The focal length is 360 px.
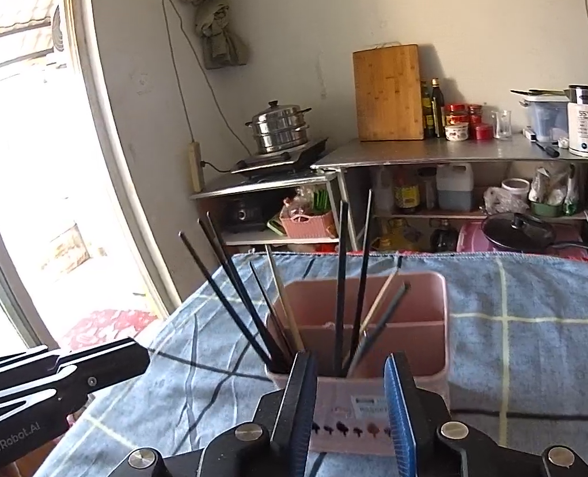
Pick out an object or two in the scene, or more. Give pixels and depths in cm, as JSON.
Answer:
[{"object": "holder", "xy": [362, 338], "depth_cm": 26.0}]

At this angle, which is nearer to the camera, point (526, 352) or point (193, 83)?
point (526, 352)

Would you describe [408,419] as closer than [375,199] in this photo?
Yes

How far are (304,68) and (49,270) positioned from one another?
3491 mm

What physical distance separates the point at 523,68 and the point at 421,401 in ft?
5.294

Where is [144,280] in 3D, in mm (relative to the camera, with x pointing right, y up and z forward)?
(-728, -185, 1605)

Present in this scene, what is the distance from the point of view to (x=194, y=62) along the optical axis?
1580 millimetres

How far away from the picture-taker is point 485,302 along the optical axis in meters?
0.423

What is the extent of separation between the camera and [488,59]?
1217mm

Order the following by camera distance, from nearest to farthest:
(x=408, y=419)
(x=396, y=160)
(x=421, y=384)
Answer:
1. (x=408, y=419)
2. (x=421, y=384)
3. (x=396, y=160)

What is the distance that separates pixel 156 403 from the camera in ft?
1.367

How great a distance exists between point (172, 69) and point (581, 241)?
6.396 ft

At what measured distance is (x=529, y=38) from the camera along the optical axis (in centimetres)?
108.0

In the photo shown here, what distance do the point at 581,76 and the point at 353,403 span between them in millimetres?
1622

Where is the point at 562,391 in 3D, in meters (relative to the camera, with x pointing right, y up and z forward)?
(0.268, -0.151, 0.256)

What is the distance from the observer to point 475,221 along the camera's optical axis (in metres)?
1.392

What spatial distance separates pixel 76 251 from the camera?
12.056ft

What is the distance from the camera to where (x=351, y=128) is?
5.461 ft
